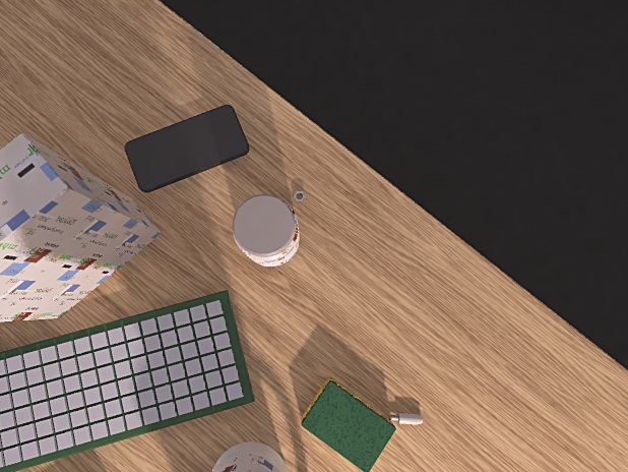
the phone located at (x=186, y=149) to the keyboard located at (x=116, y=381) dist: 0.283 m
the point at (x=137, y=378) distance from viewpoint: 0.487 m
the jar located at (x=266, y=230) → the plug located at (x=406, y=418) length: 0.269 m
the plug located at (x=406, y=418) depth from viewpoint: 0.492 m
